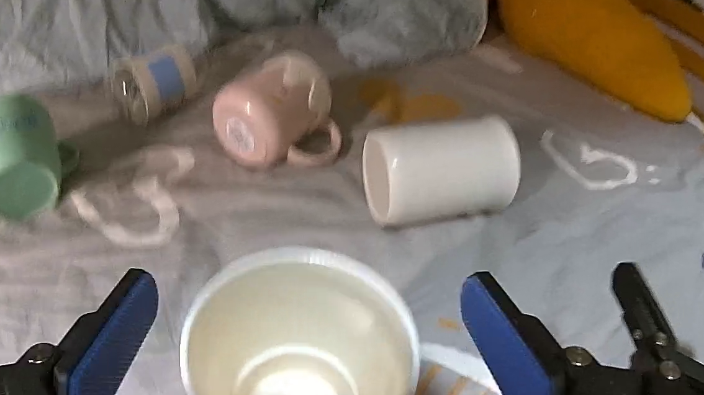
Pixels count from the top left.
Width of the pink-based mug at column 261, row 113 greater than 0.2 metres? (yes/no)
no
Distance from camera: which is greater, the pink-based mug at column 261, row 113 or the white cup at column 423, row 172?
the pink-based mug
